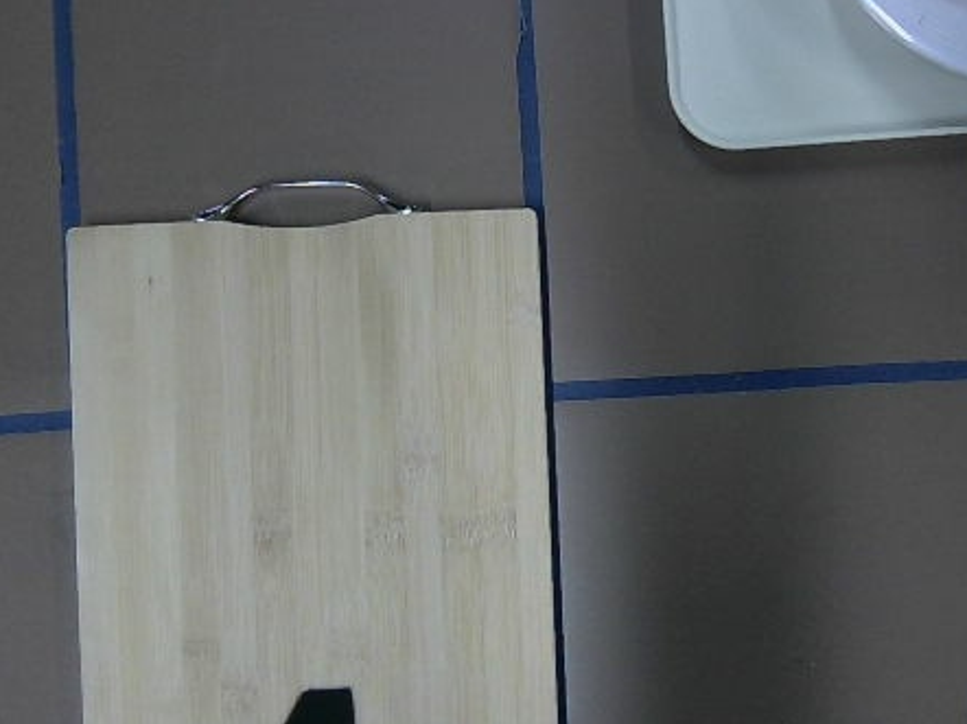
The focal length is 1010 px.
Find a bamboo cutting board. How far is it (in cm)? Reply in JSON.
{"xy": [311, 405], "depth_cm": 52.1}
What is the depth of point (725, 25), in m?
0.522
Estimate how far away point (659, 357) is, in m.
0.525
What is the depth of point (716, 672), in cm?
52.4
